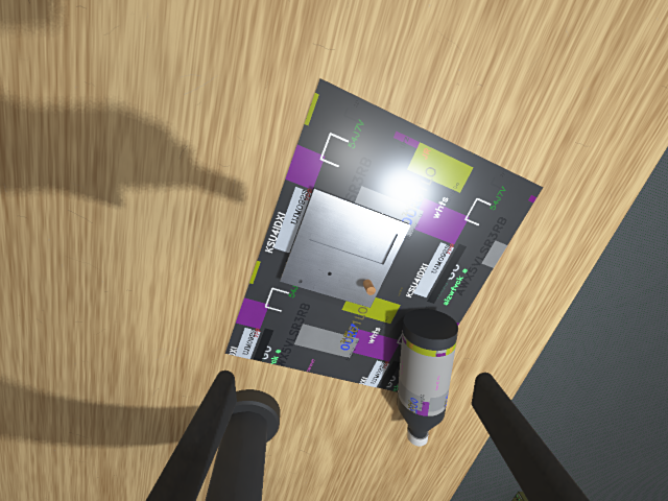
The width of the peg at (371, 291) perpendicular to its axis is 1.1 cm.
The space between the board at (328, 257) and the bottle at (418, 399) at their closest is 4.4 cm.
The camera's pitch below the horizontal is 68°.
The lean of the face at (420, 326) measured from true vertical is 0°.
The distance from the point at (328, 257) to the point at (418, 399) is 21.3 cm.
